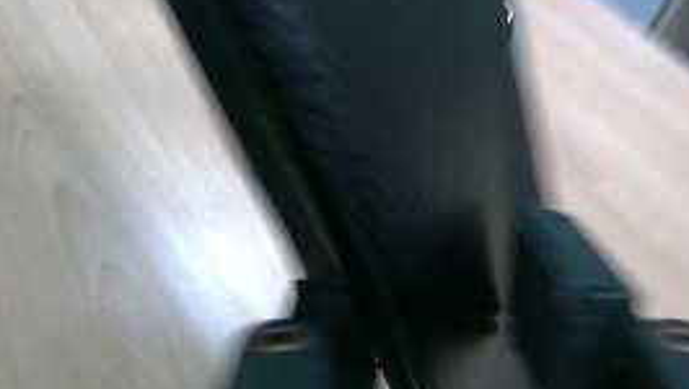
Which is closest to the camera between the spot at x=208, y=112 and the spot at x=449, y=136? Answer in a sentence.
Comparing the spot at x=208, y=112 and the spot at x=449, y=136, the smaller distance from the camera belongs to the spot at x=449, y=136.

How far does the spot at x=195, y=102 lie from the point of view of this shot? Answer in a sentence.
The spot at x=195, y=102 has a depth from the camera of 346 mm.

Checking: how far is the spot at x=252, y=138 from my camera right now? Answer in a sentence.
Relative to the camera, the spot at x=252, y=138 sits at a depth of 70 mm.

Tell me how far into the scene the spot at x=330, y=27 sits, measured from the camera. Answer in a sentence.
The z-distance from the camera to the spot at x=330, y=27 is 69 mm.

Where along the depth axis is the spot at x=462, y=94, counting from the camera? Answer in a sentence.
The spot at x=462, y=94 is at a depth of 95 mm.

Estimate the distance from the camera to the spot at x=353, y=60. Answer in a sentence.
The estimated depth of the spot at x=353, y=60 from the camera is 72 mm.

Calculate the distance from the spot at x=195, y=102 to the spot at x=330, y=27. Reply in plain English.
Straight-line distance, the spot at x=195, y=102 to the spot at x=330, y=27: 291 mm.

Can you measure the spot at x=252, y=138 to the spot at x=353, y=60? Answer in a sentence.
Measured point to point, the spot at x=252, y=138 and the spot at x=353, y=60 are 16 mm apart.

